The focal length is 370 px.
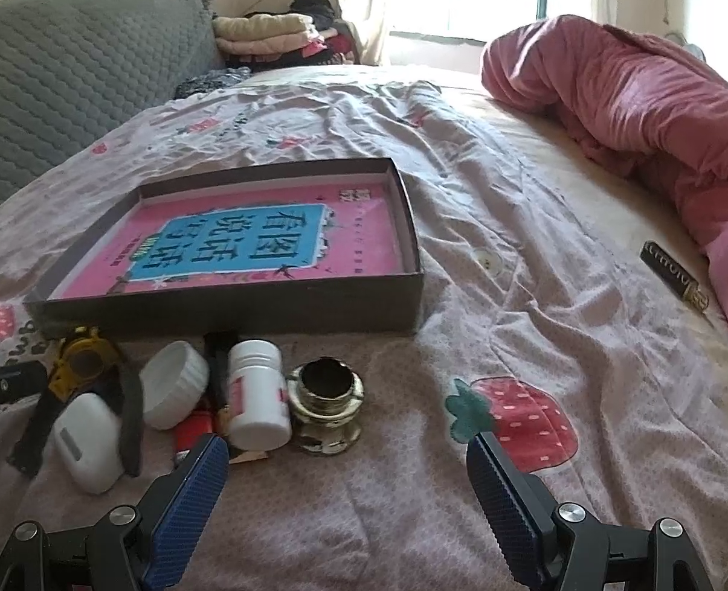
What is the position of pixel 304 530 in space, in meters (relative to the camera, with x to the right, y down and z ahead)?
(-0.024, 0.096, 0.130)

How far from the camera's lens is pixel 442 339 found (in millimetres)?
203

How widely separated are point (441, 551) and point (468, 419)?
66mm

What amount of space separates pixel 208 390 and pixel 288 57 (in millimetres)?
1957

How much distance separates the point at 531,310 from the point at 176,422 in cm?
23.5

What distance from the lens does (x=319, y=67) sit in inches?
61.38

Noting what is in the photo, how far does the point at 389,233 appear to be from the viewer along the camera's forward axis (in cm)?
30.2

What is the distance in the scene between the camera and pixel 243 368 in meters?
0.16

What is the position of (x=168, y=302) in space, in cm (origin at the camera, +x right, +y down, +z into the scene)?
(-11.8, 0.2, 20.4)

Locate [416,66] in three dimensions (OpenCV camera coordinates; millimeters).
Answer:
(413, -1784, 2471)

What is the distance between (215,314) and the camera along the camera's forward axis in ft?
0.70

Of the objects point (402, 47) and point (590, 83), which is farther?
point (402, 47)

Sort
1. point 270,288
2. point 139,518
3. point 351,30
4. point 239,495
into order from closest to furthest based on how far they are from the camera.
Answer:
point 139,518 < point 239,495 < point 270,288 < point 351,30

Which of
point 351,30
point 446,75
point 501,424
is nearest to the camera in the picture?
point 501,424

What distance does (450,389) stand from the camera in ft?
0.59

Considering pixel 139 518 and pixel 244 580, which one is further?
pixel 244 580

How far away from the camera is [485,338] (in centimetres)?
21.1

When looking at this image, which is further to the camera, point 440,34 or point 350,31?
point 440,34

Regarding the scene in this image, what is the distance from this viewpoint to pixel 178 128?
2.217 feet

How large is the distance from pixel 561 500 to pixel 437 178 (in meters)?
0.38

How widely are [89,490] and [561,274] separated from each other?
35.1 centimetres

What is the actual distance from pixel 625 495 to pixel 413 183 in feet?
1.10

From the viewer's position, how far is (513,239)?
315 millimetres
